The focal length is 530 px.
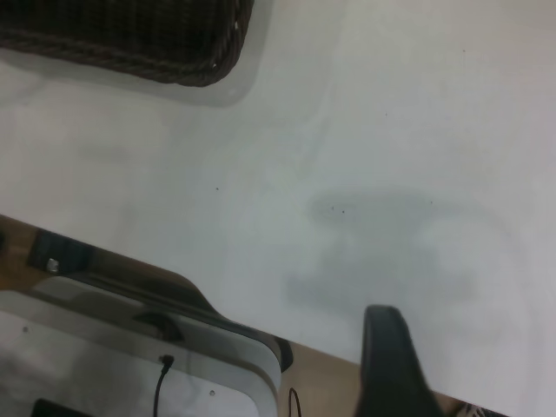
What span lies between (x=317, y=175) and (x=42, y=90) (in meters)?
0.263

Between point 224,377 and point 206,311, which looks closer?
point 224,377

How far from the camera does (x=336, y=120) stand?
0.476 meters

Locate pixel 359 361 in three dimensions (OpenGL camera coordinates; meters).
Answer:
(0.077, -0.134, -0.479)

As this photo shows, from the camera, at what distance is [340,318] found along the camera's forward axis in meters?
0.478

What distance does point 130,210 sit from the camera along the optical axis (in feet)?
1.596

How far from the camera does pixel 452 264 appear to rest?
0.472 meters

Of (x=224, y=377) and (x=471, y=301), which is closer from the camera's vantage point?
(x=471, y=301)

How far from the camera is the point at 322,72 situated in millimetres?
476

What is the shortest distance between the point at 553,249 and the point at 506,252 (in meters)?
0.040

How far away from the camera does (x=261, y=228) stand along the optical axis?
18.92 inches

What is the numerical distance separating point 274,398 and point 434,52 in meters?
0.600

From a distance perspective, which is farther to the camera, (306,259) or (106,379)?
(106,379)

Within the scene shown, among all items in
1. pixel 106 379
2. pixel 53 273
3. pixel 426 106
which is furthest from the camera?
pixel 53 273

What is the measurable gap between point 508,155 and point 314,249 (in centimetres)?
18.9

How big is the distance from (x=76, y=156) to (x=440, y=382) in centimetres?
38.7

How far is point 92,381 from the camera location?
0.815 meters

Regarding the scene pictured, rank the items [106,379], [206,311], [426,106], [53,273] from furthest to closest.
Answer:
[53,273]
[206,311]
[106,379]
[426,106]

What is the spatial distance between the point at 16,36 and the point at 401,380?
1.359ft

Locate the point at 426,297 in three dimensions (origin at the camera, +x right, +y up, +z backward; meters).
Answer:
(0.136, -0.076, -0.474)

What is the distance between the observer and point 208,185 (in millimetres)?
482

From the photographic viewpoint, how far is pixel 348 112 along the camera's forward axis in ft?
1.558

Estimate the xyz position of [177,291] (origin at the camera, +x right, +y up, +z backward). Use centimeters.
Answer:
(-23.1, -19.0, -128.1)
